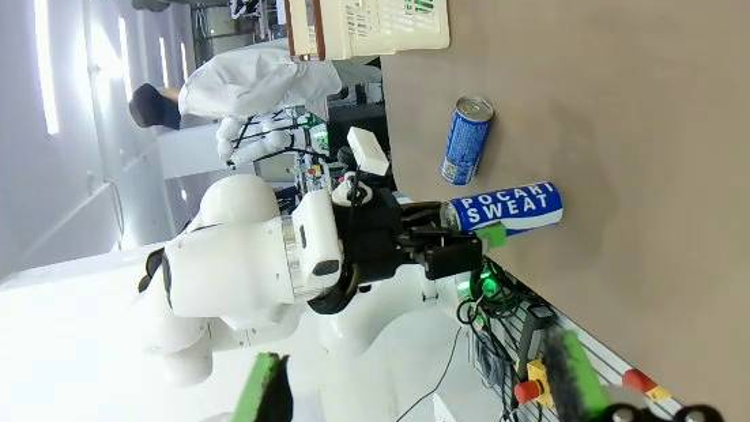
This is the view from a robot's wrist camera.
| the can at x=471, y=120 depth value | 62.7 centimeters |
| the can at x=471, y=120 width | 5.1 centimeters |
